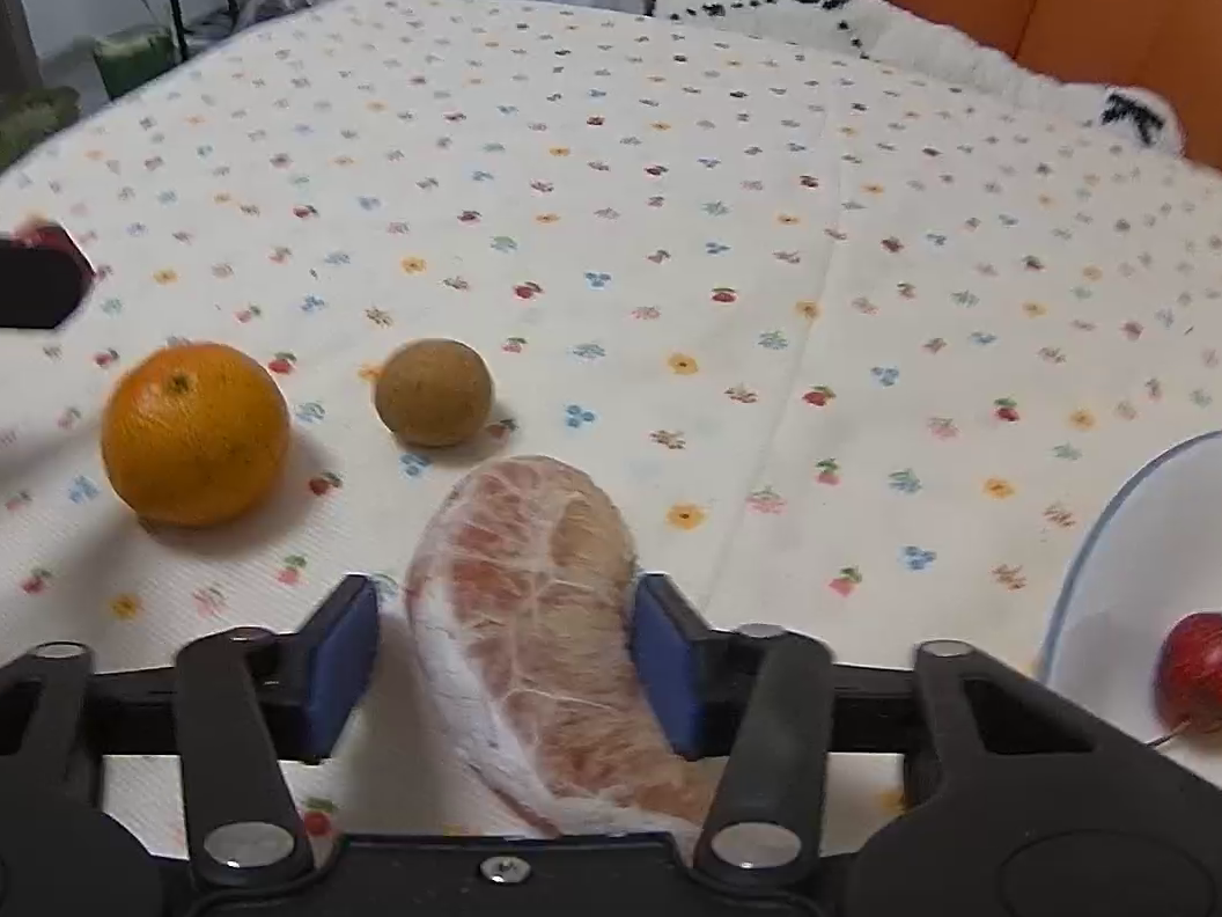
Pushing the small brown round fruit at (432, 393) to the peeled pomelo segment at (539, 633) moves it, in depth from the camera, closer
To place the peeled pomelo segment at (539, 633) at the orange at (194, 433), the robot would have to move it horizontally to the left in the image.
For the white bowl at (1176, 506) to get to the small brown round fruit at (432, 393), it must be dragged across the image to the left.
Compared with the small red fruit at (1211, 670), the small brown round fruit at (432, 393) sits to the left in the photo.
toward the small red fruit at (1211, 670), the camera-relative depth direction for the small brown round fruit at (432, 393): closer
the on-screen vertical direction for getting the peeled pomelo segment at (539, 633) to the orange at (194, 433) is up
